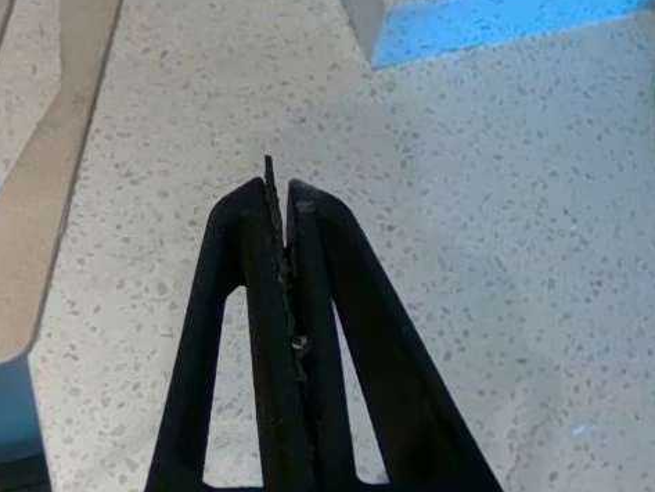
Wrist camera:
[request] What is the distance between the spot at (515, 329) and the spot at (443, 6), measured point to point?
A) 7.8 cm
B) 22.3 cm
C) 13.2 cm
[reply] C
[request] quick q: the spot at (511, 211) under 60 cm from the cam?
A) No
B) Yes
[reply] B
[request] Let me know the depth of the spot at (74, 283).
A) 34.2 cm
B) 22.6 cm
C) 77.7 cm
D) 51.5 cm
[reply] A
